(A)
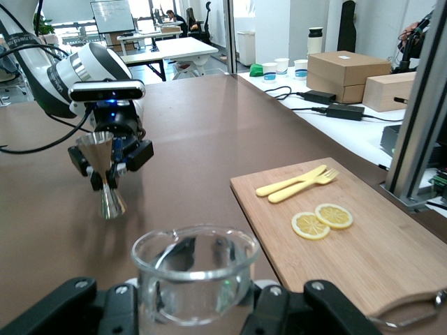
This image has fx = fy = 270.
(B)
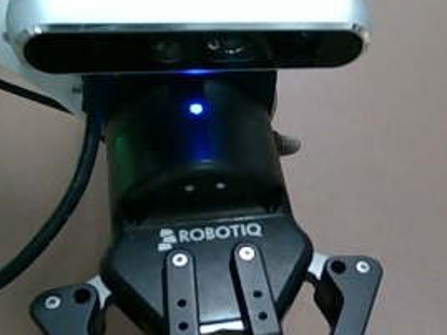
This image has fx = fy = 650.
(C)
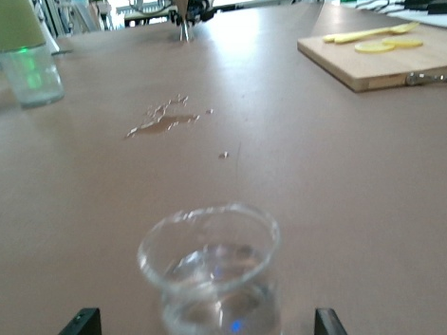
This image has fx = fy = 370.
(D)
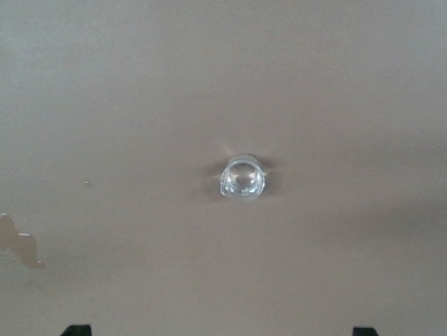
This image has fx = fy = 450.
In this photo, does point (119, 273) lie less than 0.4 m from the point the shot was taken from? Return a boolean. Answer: false
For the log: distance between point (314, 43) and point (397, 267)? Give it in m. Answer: 0.303 m
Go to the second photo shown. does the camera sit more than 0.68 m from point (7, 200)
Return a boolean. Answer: false
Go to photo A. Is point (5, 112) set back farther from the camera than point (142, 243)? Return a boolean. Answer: true
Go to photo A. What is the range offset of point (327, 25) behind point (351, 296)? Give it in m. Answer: 2.254 m
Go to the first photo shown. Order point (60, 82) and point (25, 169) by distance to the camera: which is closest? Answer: point (60, 82)
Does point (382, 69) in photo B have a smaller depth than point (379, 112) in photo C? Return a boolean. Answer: false
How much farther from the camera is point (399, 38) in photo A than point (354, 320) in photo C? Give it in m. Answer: 1.039 m
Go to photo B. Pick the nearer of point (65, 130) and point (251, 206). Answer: point (251, 206)
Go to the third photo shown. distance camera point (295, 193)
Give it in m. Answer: 0.252 m
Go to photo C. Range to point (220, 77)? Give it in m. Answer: 0.592 m
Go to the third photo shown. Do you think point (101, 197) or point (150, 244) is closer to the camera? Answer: point (150, 244)
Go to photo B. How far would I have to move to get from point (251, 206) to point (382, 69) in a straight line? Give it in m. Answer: 0.311 m
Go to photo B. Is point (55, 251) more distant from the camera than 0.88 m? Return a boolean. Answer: false
